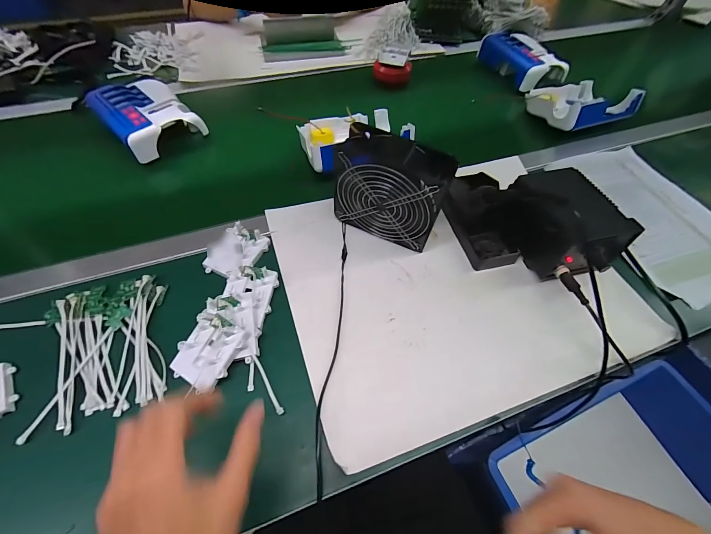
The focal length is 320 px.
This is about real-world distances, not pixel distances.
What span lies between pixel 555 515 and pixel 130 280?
0.519 m

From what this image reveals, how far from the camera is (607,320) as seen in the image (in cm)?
51.5

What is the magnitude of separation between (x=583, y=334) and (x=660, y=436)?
0.406 m

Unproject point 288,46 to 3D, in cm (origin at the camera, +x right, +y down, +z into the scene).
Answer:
(-16.4, -53.9, 77.9)

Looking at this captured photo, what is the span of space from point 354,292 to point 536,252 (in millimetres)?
276

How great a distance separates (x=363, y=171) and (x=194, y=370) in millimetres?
312

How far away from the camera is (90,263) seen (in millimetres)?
472

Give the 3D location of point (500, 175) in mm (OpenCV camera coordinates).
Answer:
(274, -172, 602)

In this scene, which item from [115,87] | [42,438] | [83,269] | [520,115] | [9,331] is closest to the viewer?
[42,438]

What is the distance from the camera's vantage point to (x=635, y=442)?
650 mm

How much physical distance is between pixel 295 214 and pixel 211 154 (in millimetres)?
274

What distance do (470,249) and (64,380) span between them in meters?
0.541

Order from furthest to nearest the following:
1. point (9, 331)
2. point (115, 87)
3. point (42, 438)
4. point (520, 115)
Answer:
point (520, 115) → point (115, 87) → point (9, 331) → point (42, 438)

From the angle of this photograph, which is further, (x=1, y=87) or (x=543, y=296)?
(x=1, y=87)

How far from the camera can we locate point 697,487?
1.860ft

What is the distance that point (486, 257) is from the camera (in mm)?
478

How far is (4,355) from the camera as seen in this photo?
0.373m

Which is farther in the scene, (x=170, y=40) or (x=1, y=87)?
(x=170, y=40)

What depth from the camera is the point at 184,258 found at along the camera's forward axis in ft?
1.468

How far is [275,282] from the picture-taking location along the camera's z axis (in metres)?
0.437

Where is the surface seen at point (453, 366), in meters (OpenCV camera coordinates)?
(0.122, 0.124, 0.398)

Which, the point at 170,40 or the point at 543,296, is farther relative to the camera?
the point at 170,40

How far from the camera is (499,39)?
729 mm
